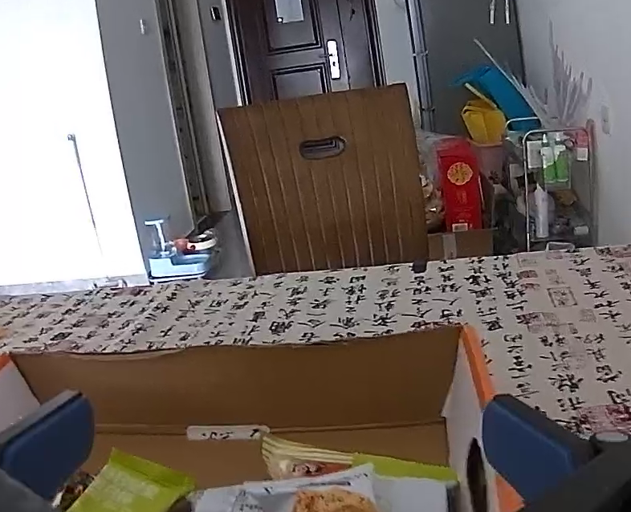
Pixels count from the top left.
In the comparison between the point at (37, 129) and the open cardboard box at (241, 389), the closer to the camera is the open cardboard box at (241, 389).
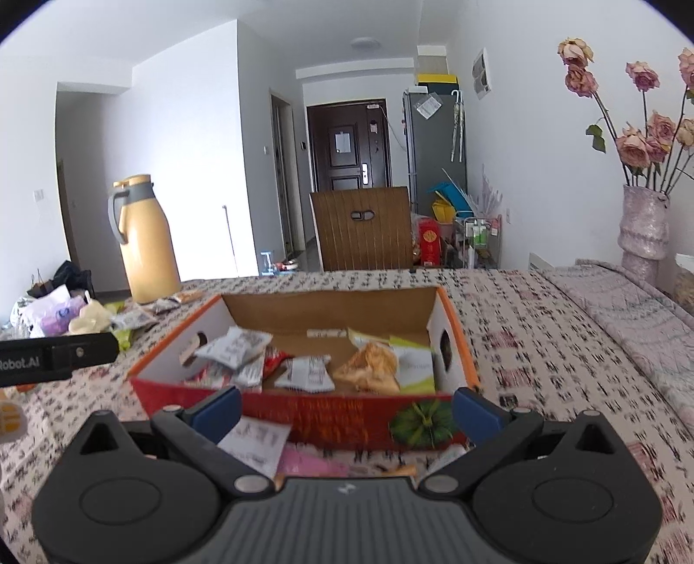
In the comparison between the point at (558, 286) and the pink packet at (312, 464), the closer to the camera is the pink packet at (312, 464).
